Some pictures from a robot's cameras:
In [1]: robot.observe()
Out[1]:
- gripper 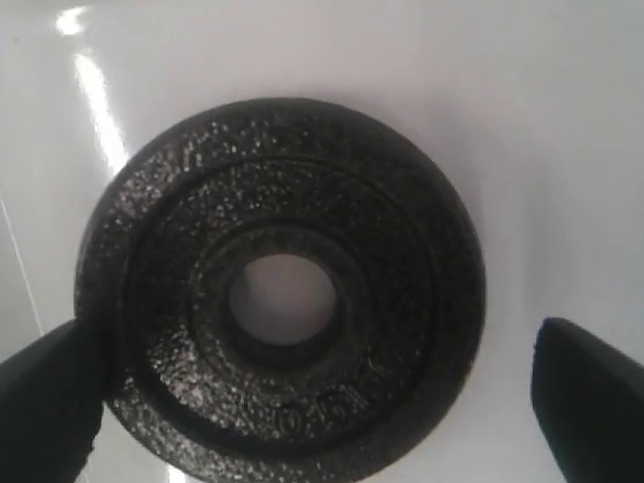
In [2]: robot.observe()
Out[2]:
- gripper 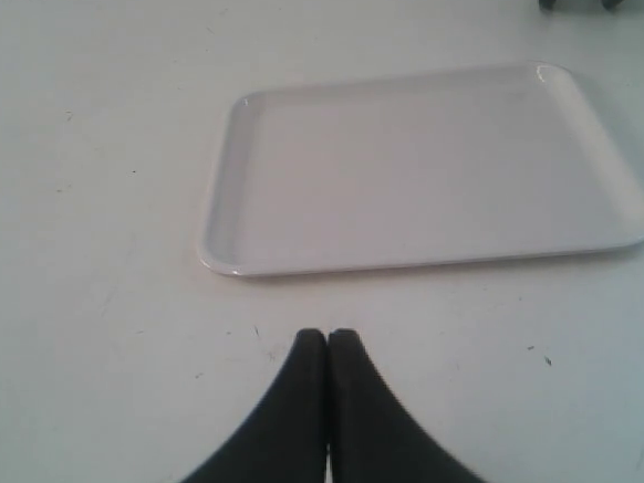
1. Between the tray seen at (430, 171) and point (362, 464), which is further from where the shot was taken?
tray seen at (430, 171)
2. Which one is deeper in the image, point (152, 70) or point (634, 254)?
point (152, 70)
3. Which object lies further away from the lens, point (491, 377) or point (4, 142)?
point (4, 142)
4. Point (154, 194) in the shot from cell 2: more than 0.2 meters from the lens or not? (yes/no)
yes
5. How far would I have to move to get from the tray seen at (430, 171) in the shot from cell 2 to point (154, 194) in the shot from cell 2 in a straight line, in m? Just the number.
0.184
